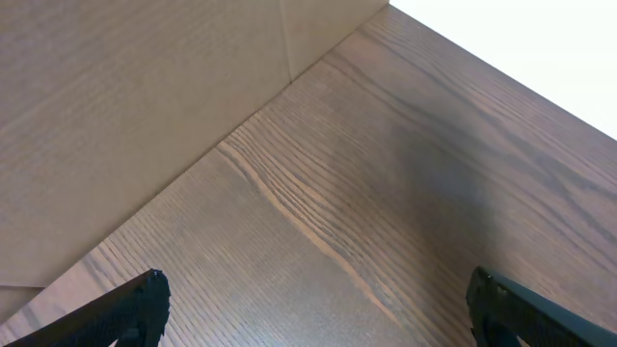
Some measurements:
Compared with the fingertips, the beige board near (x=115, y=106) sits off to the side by 15.9 centimeters to the left.
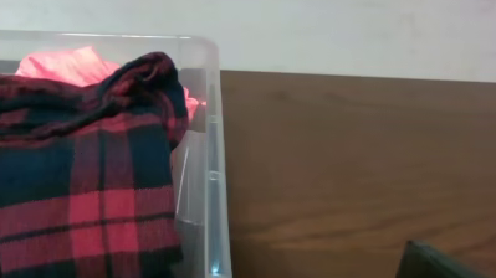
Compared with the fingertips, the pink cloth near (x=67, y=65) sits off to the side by 10.3 centimeters to the left.
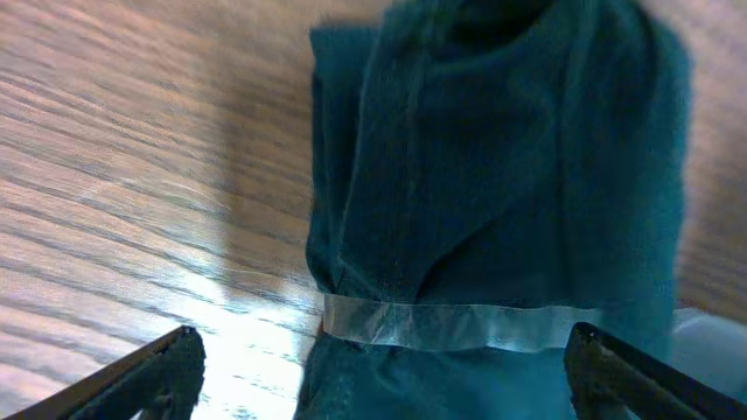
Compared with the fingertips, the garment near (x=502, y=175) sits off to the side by 3.9 centimeters to the right.
